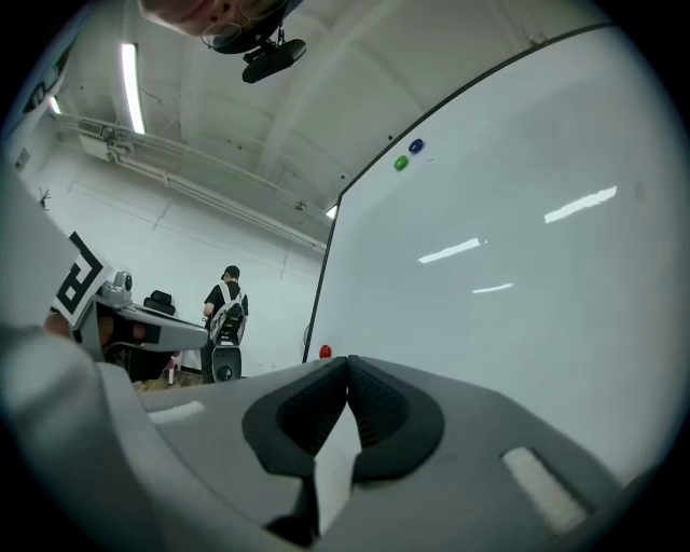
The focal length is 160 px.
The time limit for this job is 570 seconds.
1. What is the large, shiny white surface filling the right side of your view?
A whiteboard
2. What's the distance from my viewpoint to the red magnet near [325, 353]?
~26 centimetres
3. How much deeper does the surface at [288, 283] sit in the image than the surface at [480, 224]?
~289 centimetres
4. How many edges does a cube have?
12 edges
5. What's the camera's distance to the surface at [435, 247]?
~16 centimetres
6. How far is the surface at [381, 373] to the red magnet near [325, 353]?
~21 centimetres
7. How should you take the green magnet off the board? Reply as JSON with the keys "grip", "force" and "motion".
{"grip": "pinch it by its sides", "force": "gentle but firm", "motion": "pull straight away from the board without scraping the surface"}
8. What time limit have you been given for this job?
570 seconds
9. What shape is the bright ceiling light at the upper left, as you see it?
A long, thin strip
